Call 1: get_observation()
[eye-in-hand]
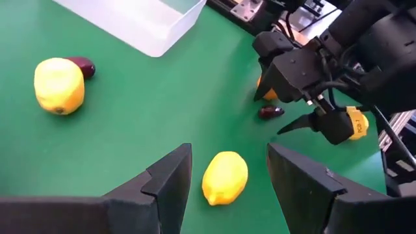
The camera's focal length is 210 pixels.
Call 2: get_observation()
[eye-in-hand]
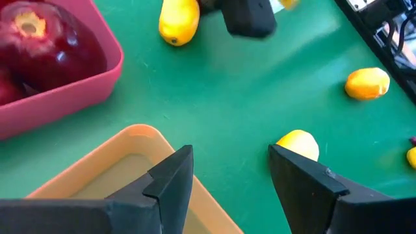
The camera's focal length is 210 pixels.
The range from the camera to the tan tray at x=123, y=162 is 8.2 inches.
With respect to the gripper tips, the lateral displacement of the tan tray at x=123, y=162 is 3.8 inches to the left.
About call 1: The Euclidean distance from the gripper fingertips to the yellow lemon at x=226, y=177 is 5.2 inches.
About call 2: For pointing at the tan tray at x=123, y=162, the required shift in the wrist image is down.
